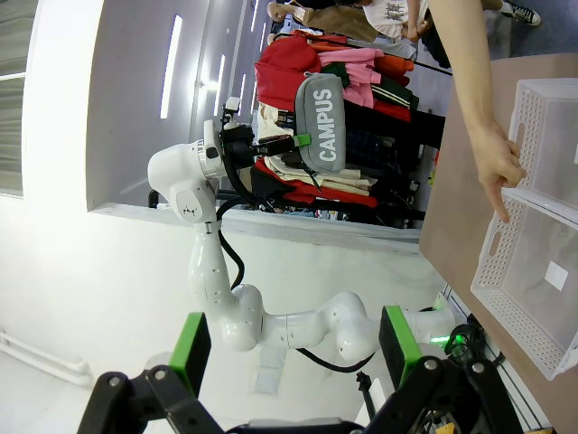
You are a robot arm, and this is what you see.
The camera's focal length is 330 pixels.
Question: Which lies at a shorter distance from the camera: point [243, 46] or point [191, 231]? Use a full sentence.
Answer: Looking at point [243, 46] and point [191, 231], the camera sits closer to point [191, 231].

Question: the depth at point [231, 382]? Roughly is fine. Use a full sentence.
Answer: Measured from the camera, point [231, 382] is 2.3 meters away.

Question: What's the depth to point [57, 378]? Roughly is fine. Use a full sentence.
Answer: The z-distance from the camera to point [57, 378] is 2.1 meters.

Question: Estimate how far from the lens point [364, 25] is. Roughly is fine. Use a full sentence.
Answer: From the lens, point [364, 25] is about 2.6 meters away.

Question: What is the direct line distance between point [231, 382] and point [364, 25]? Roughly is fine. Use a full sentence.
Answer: The Euclidean distance from point [231, 382] to point [364, 25] measures 3.2 meters.

